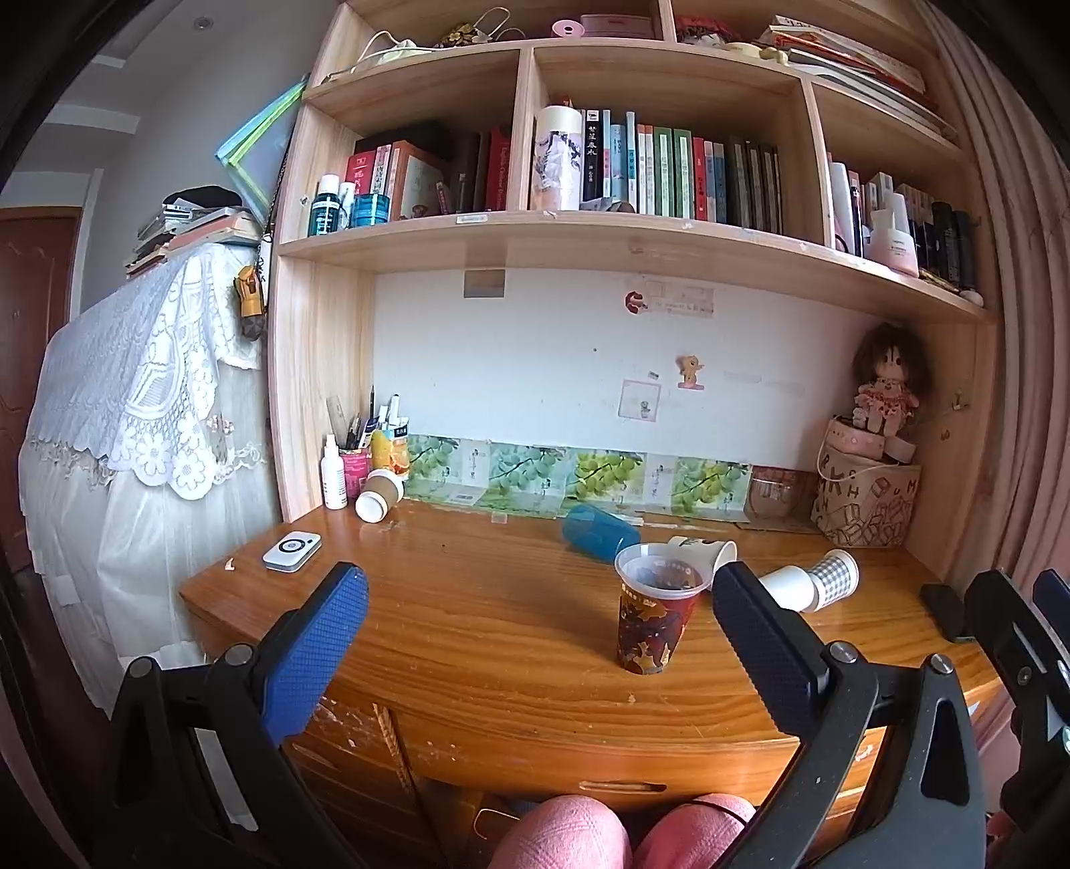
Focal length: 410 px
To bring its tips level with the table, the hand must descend 0.230 m.
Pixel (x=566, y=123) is 0.599 m above the table.
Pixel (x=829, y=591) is 0.040 m above the table.
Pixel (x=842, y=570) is 0.058 m above the table.
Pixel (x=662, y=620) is 0.077 m above the table.
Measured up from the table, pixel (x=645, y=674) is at 0.000 m.
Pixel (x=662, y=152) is 0.619 m above the table.
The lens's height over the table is 0.297 m.
